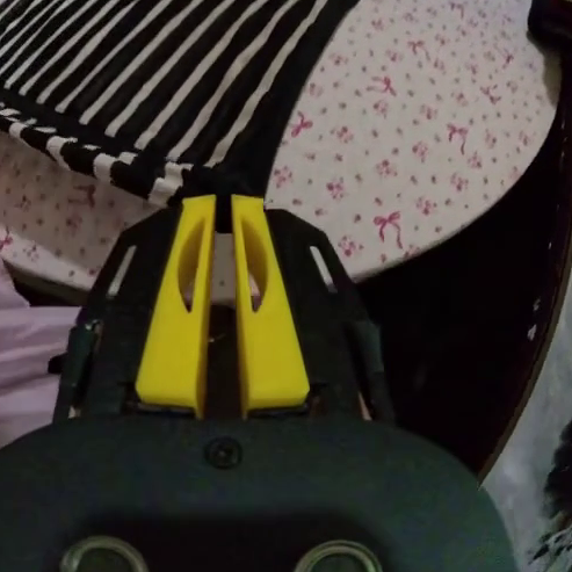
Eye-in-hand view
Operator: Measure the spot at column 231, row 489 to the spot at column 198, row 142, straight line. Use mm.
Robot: ~236 mm
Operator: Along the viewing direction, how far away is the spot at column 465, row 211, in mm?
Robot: The camera is 243 mm from the spot at column 465, row 211.
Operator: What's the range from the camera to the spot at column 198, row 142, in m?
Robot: That's 0.226 m.
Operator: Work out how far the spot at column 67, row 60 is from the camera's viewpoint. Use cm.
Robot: Depth: 21.9 cm.
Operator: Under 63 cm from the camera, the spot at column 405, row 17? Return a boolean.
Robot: True
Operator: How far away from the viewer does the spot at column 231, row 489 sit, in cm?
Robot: I'd say 4.9 cm.
